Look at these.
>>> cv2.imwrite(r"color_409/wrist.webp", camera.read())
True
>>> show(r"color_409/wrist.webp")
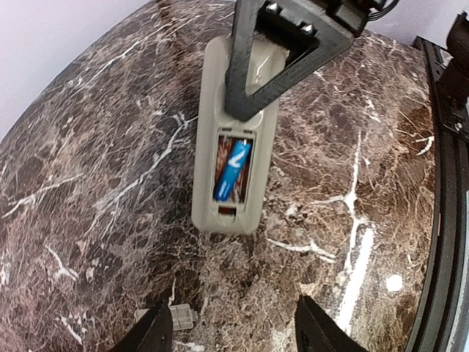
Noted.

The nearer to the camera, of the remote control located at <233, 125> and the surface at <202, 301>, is the remote control located at <233, 125>.
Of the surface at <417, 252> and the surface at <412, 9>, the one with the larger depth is the surface at <412, 9>.
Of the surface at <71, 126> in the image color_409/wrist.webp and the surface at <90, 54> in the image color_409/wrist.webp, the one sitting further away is the surface at <90, 54> in the image color_409/wrist.webp.
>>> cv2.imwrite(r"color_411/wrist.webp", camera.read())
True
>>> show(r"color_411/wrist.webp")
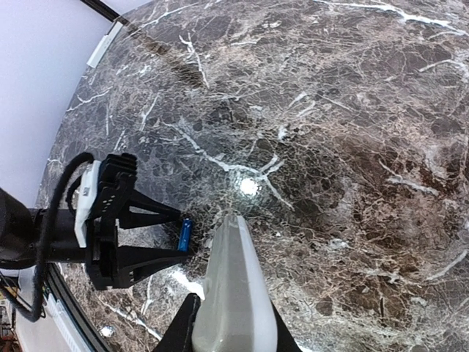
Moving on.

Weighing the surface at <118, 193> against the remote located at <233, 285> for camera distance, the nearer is the remote located at <233, 285>.
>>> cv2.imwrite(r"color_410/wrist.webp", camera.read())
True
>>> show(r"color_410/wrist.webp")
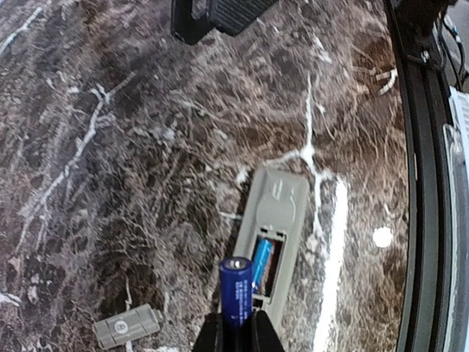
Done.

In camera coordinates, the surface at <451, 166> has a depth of 27.1 centimeters.
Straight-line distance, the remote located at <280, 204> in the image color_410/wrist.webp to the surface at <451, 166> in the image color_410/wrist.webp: 21.2 centimeters.
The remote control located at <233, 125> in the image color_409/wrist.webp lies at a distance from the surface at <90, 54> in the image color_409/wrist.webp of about 49.3 centimeters.
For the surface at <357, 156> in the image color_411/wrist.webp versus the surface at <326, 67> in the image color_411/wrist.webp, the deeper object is the surface at <326, 67> in the image color_411/wrist.webp.
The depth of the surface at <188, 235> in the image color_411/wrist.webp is 27.2 centimeters.
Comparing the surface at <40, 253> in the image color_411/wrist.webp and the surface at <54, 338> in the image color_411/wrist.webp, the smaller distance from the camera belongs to the surface at <40, 253> in the image color_411/wrist.webp.
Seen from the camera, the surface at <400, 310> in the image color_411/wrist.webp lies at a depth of 14.8 centimeters.
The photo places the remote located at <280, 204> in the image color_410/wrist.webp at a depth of 23.2 centimeters.
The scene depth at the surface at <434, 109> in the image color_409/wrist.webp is 29.9 centimeters.
